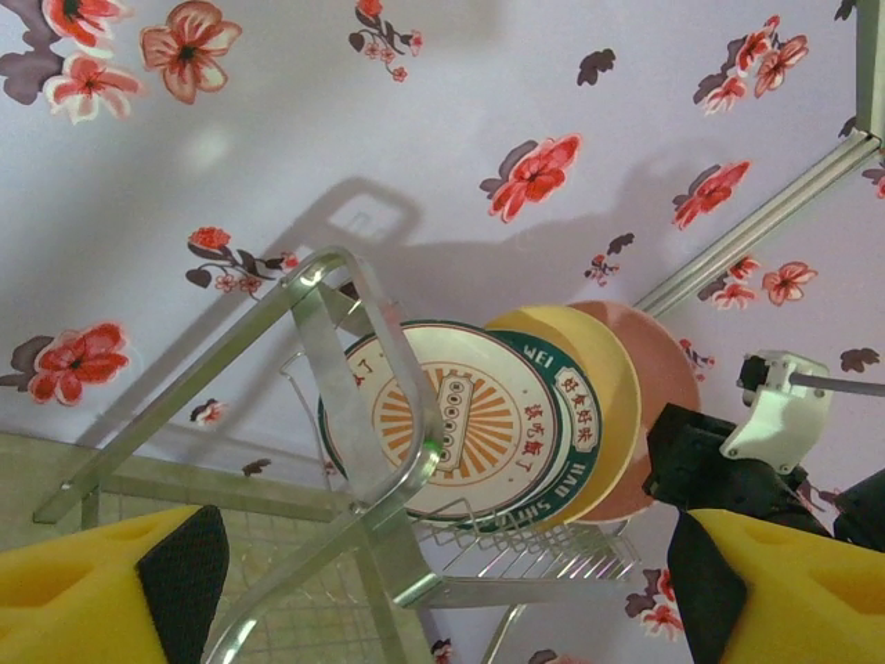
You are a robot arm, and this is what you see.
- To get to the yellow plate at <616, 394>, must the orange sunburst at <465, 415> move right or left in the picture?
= right
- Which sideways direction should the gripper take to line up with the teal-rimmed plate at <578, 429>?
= right
